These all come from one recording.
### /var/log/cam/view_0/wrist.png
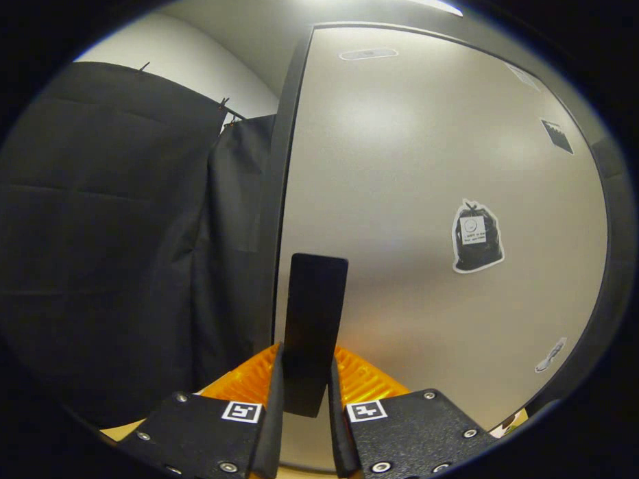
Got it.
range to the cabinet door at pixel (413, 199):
5 inches.
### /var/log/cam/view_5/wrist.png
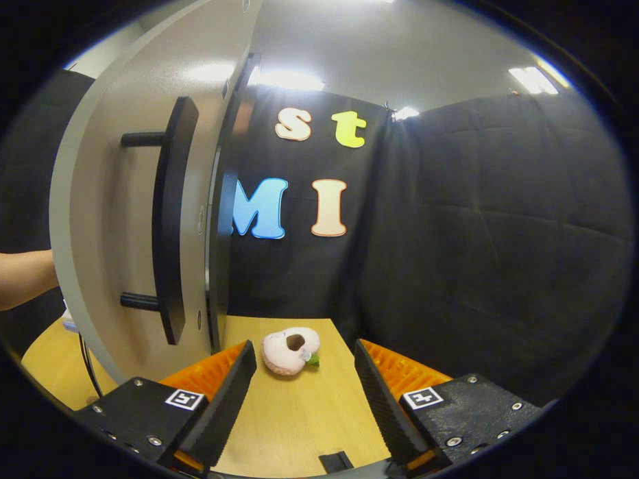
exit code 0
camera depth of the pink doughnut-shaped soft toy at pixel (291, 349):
20 inches.
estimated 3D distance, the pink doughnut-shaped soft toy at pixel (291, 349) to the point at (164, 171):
22 inches.
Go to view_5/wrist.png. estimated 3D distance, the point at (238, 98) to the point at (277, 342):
26 inches.
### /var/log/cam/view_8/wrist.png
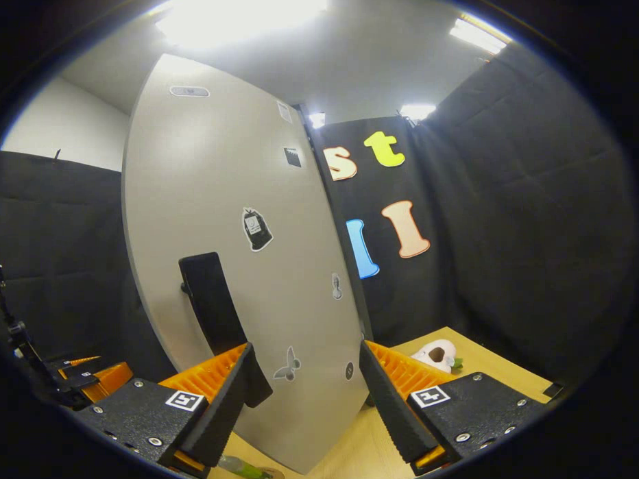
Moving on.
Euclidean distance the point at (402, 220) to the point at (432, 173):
14 inches.
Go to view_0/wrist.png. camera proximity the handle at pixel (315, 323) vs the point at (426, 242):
The handle at pixel (315, 323).
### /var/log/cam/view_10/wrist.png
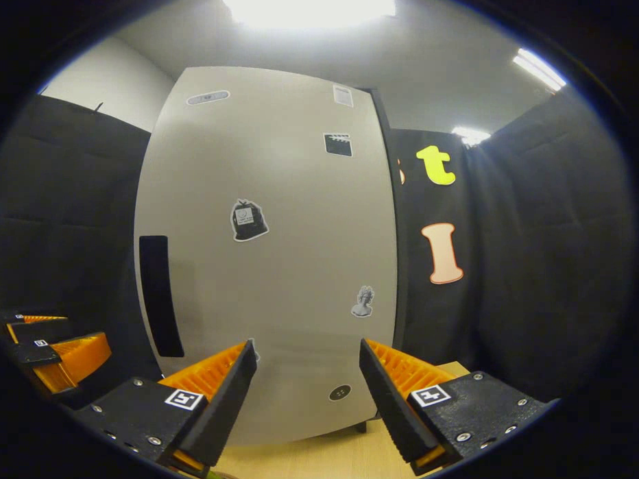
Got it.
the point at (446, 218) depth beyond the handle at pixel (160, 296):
28 inches.
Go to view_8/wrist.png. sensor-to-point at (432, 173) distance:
38 inches.
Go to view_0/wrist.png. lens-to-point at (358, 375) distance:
3 inches.
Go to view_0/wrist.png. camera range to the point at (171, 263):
30 inches.
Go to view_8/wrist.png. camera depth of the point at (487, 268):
29 inches.
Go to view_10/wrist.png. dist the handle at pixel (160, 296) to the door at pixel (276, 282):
5 inches.
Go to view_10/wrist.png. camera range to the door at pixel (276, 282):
9 inches.
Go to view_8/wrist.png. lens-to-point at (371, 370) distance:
4 inches.
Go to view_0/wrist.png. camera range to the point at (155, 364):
23 inches.
